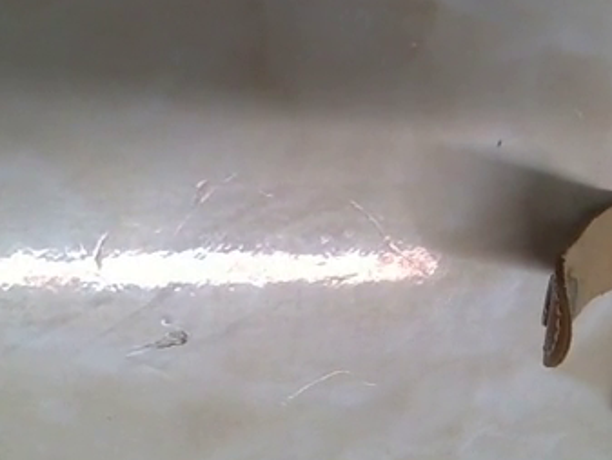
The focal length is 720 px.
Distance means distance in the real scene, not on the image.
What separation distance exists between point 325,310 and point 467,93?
49 millimetres

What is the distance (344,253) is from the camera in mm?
138

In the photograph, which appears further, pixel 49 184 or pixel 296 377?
pixel 296 377

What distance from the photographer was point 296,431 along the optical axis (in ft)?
0.50

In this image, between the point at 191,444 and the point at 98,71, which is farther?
the point at 191,444

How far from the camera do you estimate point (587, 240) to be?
0.15 m

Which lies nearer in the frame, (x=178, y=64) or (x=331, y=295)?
(x=178, y=64)

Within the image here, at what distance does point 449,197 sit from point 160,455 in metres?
0.08

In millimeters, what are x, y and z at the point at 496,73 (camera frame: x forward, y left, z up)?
(132, -35, 29)

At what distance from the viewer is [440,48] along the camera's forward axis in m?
0.13

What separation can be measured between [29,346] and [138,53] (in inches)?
2.17

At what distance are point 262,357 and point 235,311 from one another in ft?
0.04

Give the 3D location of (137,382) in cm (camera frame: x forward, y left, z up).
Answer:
(13.5, 3.2, -2.8)

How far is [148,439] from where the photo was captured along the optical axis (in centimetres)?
14.1

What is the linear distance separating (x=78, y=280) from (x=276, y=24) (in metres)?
0.06

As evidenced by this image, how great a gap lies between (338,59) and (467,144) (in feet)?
0.11

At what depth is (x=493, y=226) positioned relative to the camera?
0.15 meters

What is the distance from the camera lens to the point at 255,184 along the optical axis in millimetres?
126

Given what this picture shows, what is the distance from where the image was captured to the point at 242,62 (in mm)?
115

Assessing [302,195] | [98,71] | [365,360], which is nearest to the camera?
[98,71]

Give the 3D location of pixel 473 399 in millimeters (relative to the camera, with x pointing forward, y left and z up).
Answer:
(166, -38, -38)

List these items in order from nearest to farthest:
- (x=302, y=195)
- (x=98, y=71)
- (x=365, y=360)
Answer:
(x=98, y=71) < (x=302, y=195) < (x=365, y=360)

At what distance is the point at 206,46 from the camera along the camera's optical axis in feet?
0.37
